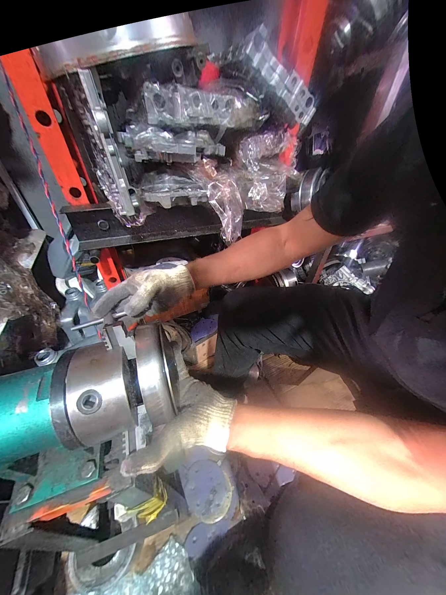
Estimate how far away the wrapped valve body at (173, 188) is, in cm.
44.5
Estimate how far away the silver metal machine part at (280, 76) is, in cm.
40.2
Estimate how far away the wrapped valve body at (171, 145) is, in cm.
41.3
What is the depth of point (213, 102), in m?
0.382
